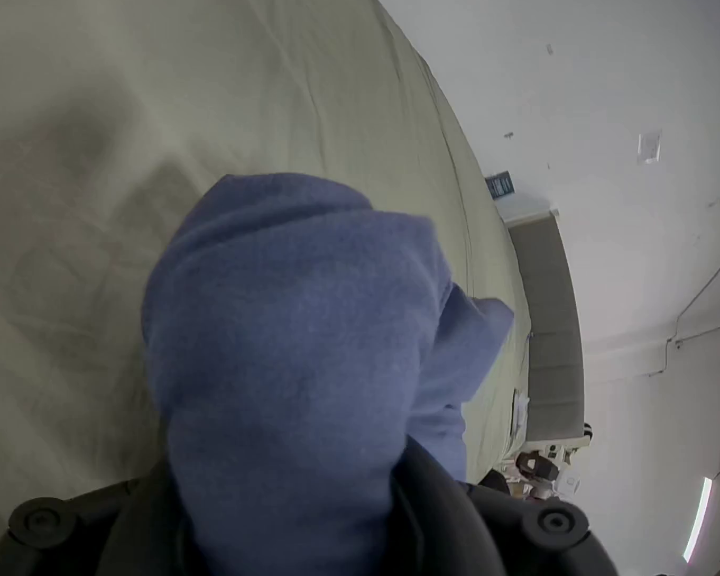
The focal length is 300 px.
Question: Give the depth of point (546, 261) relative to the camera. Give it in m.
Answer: Close to 1.373 m.

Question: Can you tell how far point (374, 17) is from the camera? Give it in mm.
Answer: It's 403 mm away.

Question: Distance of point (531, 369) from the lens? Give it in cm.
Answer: 122.9 cm, roughly.

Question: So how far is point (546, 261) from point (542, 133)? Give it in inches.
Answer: It comes to 24.3 in.

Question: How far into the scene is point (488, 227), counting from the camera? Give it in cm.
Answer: Somewhere near 74.2 cm.

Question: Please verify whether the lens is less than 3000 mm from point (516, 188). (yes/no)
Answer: yes

